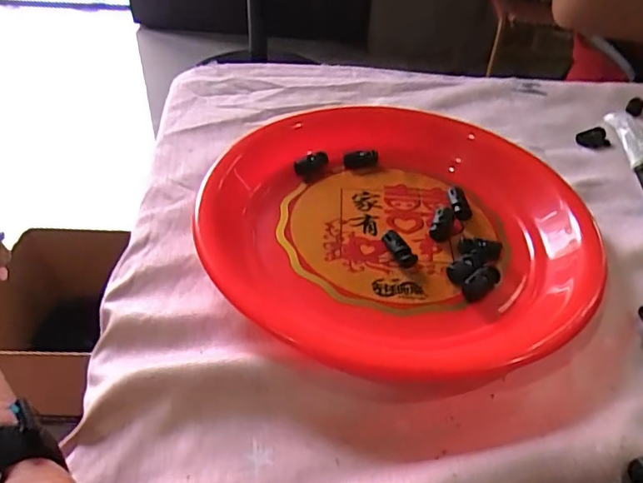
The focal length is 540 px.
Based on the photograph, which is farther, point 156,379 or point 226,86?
point 226,86

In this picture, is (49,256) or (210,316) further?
(49,256)

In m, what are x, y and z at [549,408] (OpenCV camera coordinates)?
(0.122, 0.090, 0.290)

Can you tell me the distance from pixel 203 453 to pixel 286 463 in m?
0.040

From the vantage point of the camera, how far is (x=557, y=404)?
292mm

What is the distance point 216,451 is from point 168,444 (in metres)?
0.023

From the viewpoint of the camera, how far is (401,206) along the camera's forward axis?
39.5 cm

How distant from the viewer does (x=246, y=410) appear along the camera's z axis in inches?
10.79

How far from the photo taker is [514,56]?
4.038ft

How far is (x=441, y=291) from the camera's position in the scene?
336 mm

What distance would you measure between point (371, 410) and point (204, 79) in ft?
1.172

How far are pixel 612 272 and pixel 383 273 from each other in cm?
14.8

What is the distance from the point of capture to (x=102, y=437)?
26.1cm

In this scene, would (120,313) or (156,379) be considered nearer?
(156,379)

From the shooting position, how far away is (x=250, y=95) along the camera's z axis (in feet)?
1.664

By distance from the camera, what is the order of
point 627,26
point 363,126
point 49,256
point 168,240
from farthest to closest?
point 49,256, point 627,26, point 363,126, point 168,240

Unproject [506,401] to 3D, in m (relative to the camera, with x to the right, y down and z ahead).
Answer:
(0.100, 0.086, 0.290)

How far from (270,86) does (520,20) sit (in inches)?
33.82

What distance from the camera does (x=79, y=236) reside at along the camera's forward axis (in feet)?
2.695

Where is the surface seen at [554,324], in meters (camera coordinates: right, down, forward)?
(0.130, 0.046, 0.302)

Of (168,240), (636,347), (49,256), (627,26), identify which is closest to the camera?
(636,347)

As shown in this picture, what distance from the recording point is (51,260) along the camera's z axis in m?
0.841

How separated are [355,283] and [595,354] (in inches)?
5.68
